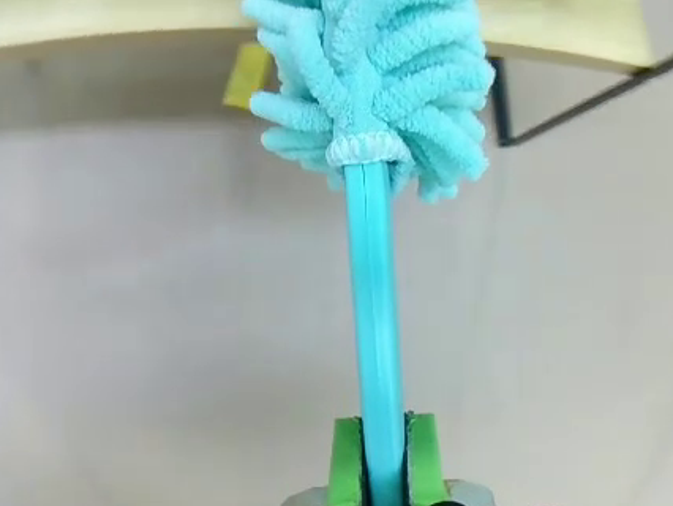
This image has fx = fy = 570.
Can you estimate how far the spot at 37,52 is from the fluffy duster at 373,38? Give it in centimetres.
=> Approximately 13.7 cm.
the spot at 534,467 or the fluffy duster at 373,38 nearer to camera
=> That would be the fluffy duster at 373,38.
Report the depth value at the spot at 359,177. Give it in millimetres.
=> 132 mm.
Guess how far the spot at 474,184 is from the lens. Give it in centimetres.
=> It's 38.4 cm away.
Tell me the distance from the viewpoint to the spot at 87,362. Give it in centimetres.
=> Approximately 33.0 cm.
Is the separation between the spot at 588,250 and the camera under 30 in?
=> Yes.
